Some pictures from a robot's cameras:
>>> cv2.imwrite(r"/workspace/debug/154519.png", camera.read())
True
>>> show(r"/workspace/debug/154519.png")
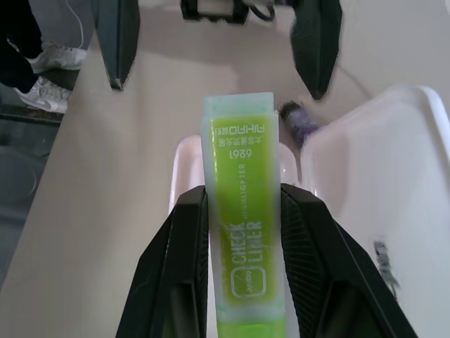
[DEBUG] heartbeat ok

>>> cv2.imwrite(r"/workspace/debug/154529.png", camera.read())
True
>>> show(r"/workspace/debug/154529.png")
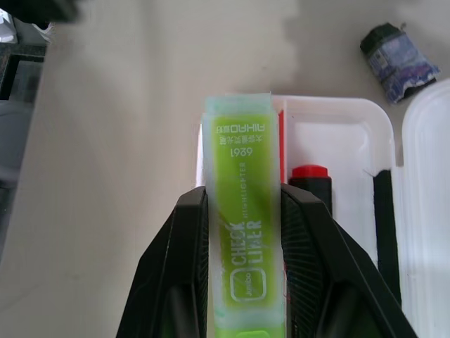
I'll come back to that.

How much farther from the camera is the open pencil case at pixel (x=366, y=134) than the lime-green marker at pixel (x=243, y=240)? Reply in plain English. The additional distance from the camera to the open pencil case at pixel (x=366, y=134), beyond the lime-green marker at pixel (x=243, y=240), is 4.7 centimeters.
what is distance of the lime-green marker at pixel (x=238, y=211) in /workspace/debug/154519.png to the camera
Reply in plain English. The camera sees the lime-green marker at pixel (x=238, y=211) in /workspace/debug/154519.png at a depth of 8.9 centimeters.
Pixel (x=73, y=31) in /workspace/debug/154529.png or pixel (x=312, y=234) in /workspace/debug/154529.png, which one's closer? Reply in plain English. Comparing pixel (x=312, y=234) in /workspace/debug/154529.png and pixel (x=73, y=31) in /workspace/debug/154529.png, the smaller distance from the camera belongs to pixel (x=312, y=234) in /workspace/debug/154529.png.
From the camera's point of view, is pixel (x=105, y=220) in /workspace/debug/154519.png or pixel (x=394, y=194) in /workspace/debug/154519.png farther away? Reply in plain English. Of the pair pixel (x=394, y=194) in /workspace/debug/154519.png and pixel (x=105, y=220) in /workspace/debug/154519.png, the one farther out is pixel (x=105, y=220) in /workspace/debug/154519.png.
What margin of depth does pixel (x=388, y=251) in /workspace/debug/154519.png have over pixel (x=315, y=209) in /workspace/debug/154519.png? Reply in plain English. Pixel (x=388, y=251) in /workspace/debug/154519.png sits deeper in the scene than pixel (x=315, y=209) in /workspace/debug/154519.png, by 5.9 centimeters.
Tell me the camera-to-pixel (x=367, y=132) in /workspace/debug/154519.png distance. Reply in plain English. From the lens, pixel (x=367, y=132) in /workspace/debug/154519.png is about 15.8 centimeters away.
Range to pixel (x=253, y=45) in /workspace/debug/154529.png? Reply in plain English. The z-distance from the camera to pixel (x=253, y=45) in /workspace/debug/154529.png is 15.2 centimeters.
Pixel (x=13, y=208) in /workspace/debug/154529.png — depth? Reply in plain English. Seen from the camera, pixel (x=13, y=208) in /workspace/debug/154529.png lies at a depth of 14.1 centimeters.
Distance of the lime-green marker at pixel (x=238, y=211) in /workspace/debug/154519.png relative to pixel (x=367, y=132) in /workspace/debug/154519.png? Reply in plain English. The Euclidean distance from pixel (x=367, y=132) in /workspace/debug/154519.png to the lime-green marker at pixel (x=238, y=211) in /workspace/debug/154519.png measures 11.0 centimeters.
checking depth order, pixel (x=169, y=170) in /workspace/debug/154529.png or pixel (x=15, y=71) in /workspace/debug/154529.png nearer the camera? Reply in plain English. Of pixel (x=169, y=170) in /workspace/debug/154529.png and pixel (x=15, y=71) in /workspace/debug/154529.png, the one in front from the camera's view is pixel (x=169, y=170) in /workspace/debug/154529.png.
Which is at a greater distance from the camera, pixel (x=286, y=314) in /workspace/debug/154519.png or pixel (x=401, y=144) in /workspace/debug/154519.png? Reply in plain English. Of pixel (x=286, y=314) in /workspace/debug/154519.png and pixel (x=401, y=144) in /workspace/debug/154519.png, the one farther from the camera is pixel (x=401, y=144) in /workspace/debug/154519.png.
